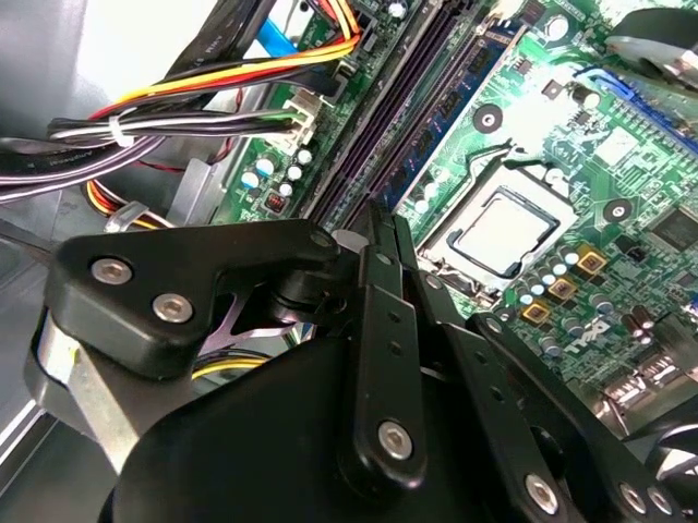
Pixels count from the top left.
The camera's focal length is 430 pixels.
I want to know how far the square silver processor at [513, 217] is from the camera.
about 19.2 cm
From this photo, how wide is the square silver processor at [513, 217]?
about 5.5 cm
